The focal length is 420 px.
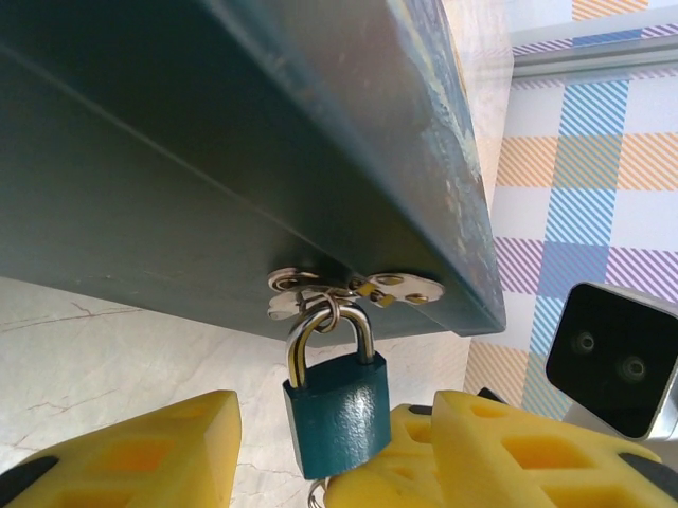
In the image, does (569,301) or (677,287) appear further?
(677,287)

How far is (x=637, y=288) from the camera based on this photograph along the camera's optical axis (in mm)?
590

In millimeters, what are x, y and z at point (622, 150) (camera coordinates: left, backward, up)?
(-444, -631, 161)

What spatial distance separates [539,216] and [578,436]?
67.8 cm

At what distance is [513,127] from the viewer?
718mm

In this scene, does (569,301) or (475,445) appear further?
(569,301)

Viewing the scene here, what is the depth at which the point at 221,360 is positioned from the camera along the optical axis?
182 millimetres

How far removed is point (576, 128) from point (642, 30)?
151mm

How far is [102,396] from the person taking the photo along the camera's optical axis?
136 millimetres

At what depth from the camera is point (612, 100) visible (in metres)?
0.649

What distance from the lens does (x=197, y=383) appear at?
17.1 centimetres

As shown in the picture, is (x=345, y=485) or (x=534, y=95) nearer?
(x=345, y=485)

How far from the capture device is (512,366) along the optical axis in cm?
64.8

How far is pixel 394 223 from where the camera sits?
2.99 inches

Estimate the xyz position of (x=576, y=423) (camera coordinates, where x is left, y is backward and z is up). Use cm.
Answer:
(-8.7, -14.7, -6.0)

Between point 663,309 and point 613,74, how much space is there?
27.27 inches

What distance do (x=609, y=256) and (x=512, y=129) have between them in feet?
0.867

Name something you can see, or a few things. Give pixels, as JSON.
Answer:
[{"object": "tin", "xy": [212, 159]}]
